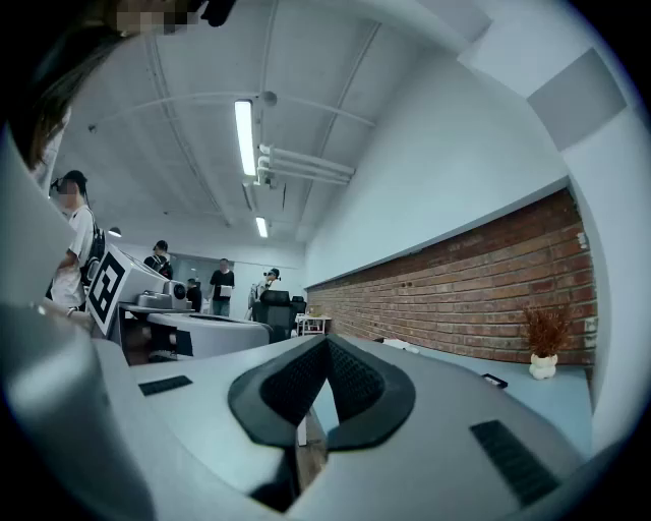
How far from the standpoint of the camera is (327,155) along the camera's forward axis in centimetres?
211.1

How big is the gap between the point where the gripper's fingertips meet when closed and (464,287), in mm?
950

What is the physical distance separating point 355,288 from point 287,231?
11.812 feet

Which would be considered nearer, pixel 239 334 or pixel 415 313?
pixel 239 334

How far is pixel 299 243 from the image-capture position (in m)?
5.319

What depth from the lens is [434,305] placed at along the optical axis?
2.763 feet

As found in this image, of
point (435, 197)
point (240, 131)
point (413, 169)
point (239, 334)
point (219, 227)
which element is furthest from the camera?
point (219, 227)

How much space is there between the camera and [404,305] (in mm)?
1103

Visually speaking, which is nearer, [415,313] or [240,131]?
[415,313]

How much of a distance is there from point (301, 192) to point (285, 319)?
252.8 centimetres

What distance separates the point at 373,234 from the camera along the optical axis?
1.418 metres

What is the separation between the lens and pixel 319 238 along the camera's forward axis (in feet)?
11.808

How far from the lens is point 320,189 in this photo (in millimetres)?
2867

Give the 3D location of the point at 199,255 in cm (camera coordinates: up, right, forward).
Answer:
(13.9, -433.2, 433.9)

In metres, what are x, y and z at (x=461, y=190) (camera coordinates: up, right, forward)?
(0.359, 0.693, 0.607)

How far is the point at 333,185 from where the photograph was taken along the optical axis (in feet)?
8.997

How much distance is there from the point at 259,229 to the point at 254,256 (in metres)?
1.171

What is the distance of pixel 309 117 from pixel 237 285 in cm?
485.6

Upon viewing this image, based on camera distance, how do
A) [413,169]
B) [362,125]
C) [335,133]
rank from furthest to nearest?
1. [335,133]
2. [362,125]
3. [413,169]

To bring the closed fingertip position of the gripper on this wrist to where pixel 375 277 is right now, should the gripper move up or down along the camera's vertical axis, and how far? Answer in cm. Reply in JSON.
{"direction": "down", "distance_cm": 12.4}

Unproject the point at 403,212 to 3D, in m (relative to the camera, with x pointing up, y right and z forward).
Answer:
(0.356, 0.563, 1.048)

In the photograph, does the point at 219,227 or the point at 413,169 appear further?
the point at 219,227

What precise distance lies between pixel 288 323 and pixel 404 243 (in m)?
1.378

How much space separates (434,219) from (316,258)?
3003mm

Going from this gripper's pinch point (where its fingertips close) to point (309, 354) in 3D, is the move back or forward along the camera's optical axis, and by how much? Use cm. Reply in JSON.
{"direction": "back", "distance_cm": 2.6}

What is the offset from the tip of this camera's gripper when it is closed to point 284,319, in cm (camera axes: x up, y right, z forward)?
(-59.5, -46.6, 148.3)

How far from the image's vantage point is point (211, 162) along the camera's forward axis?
2.201 m
